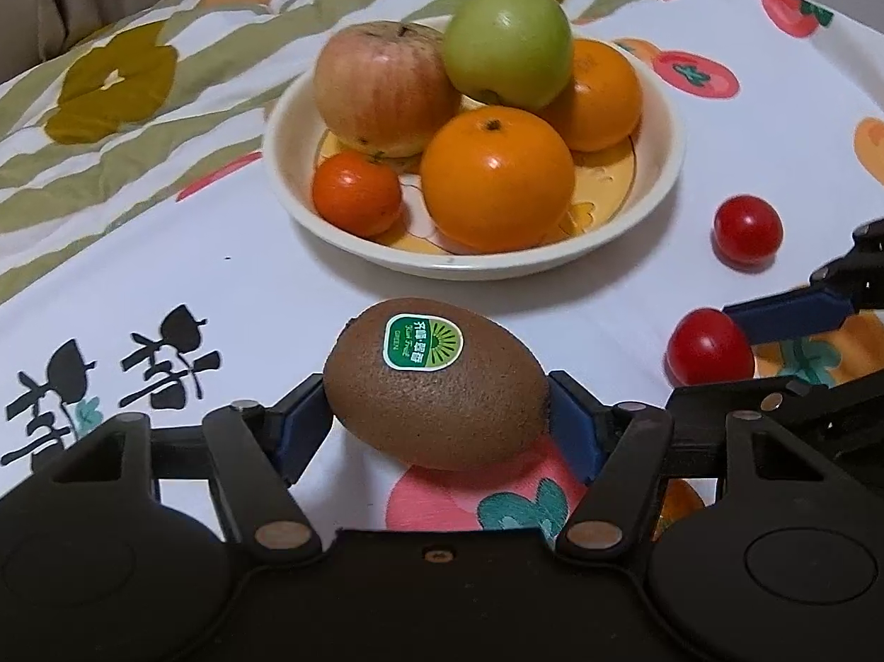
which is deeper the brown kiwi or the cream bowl the cream bowl
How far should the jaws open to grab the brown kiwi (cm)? 6.3 centimeters
